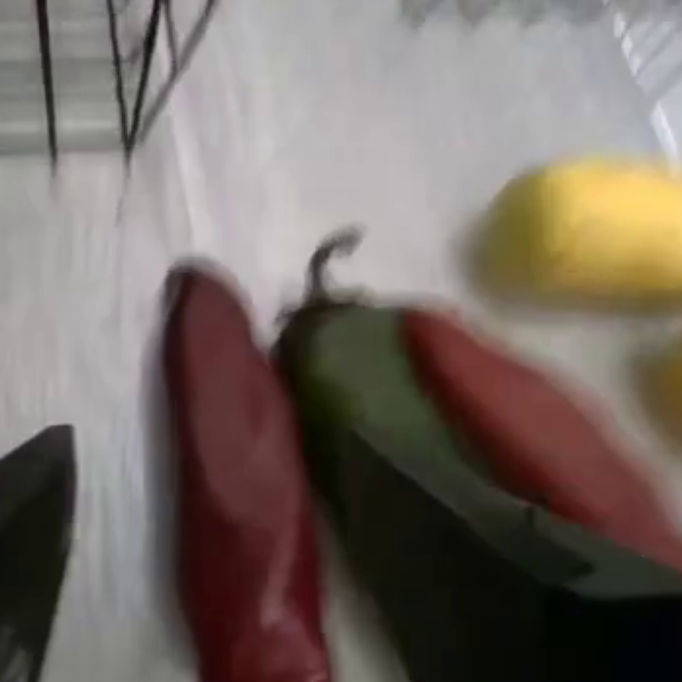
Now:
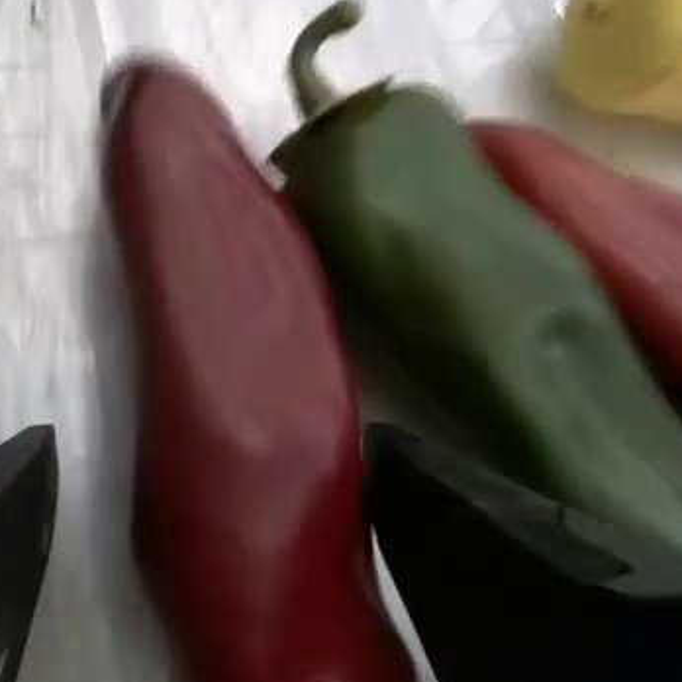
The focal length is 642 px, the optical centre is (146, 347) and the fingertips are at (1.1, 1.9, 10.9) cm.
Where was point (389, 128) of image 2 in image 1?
[347, 325]
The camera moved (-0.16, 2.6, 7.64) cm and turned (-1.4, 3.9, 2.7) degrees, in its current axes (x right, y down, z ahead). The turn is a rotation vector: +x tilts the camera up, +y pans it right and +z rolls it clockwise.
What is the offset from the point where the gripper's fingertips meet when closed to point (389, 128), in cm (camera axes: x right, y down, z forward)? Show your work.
Same point in image 1: (347, 325)
Lens distortion: small
Corrected for the turn = (347, 325) rotated by (1.4, -3.9, -2.7) degrees = (299, 302)
Shift in y = 302 - 128 = 174 px
Pixels from centre = 302 - 347 = -45 px
Depth = (focal length × move down - pixels from centre × move ahead) / shift = (642 × 2.6 - (-45) × 7.64) / 174 = (1669.2 - (-343.8)) / 174 = 2013 / 174 = 11.6 cm
Right of the camera = (x - centre x) × depth / focal length = (389 - 146) × 11.6 / 642 = 4.4 cm
Down from the camera = (y - centre y) × depth / focal length = (128 - 347) × 11.6 / 642 = -4.0 cm
Offset = (right, down, depth) - fingertips = (4.4, -4.0, 11.6) - (1.1, 1.9, 10.9) = (3.3, -5.9, 0.7) cm
If I closed now, would that point be between the fingertips? no
